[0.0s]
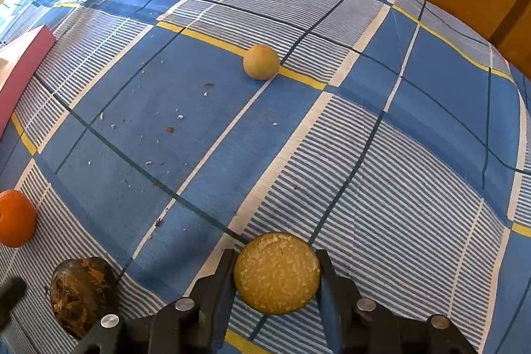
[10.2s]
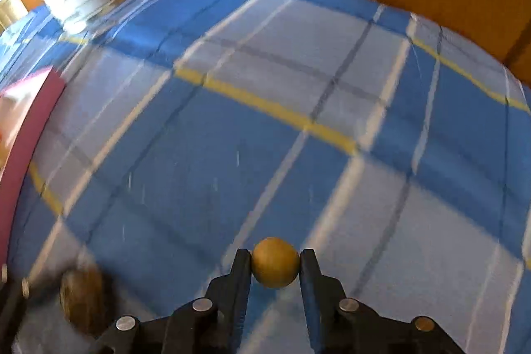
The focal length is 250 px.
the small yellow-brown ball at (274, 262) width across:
22 millimeters
